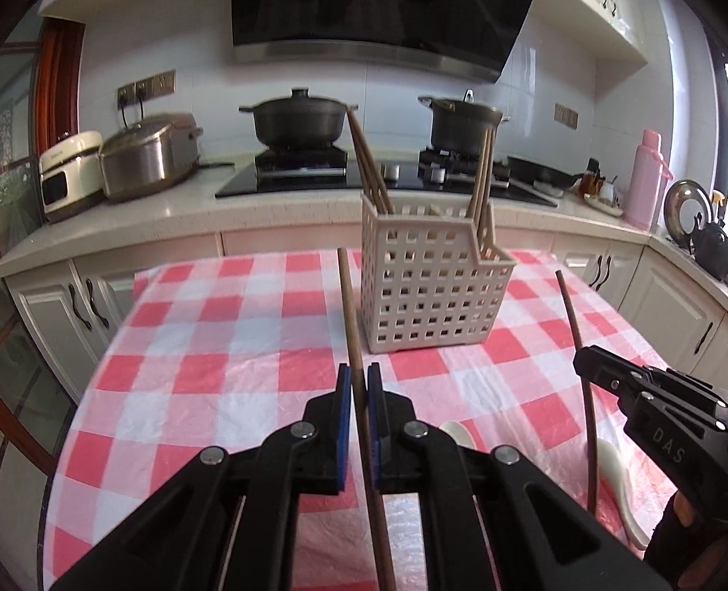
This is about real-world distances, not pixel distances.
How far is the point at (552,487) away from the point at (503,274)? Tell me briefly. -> About 24.6 cm apart.
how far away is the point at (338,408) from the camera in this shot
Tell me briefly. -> It's 9.2 cm away.
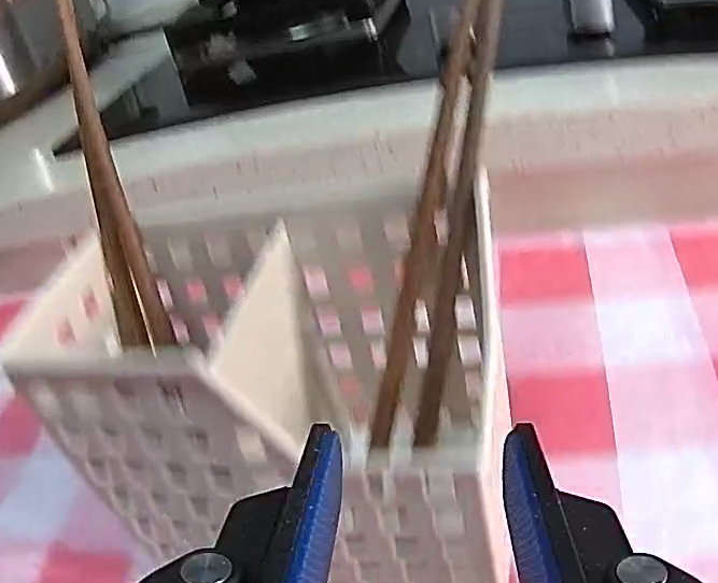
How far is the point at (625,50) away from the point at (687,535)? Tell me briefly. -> About 33.0 cm apart.
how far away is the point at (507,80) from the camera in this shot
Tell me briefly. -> It's 41.6 cm away.
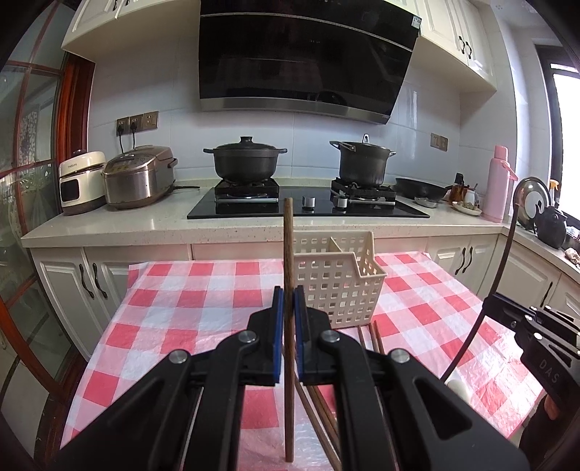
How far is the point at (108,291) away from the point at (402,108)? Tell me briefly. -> About 160.9 cm apart.
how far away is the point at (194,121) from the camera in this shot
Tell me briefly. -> It's 88.4 cm away.
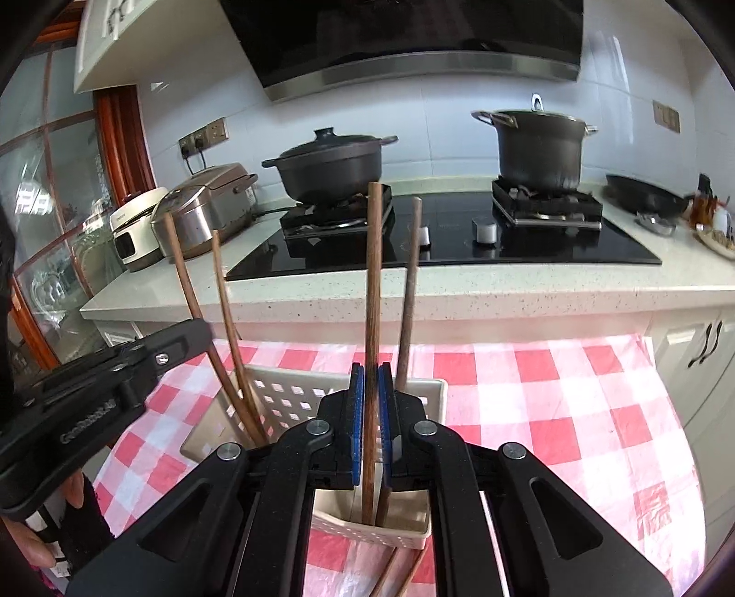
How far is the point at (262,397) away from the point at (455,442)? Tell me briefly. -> About 17.1 cm apart.
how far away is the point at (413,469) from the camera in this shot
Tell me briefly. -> It's 6.7 cm away.
